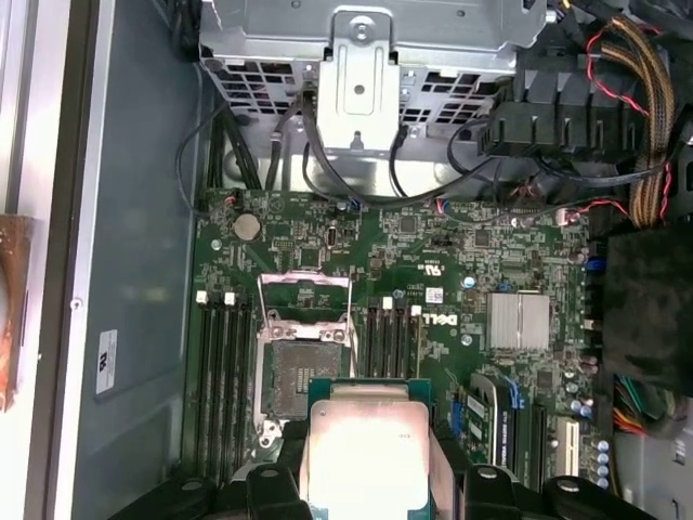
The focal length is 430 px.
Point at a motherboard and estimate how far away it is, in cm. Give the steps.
Location: (458, 295)
Endpoints: (190, 335), (584, 343)
Apparent span = sqrt((584 - 190)^2 + (343 - 335)^2) = 394 px
True span: about 30.1 cm
Depth = focal length * true span / apparent span = 430 * 30.1 / 394 = 32.9 cm
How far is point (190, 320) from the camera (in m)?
0.324
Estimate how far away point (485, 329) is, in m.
0.327
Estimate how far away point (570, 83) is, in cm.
25.9
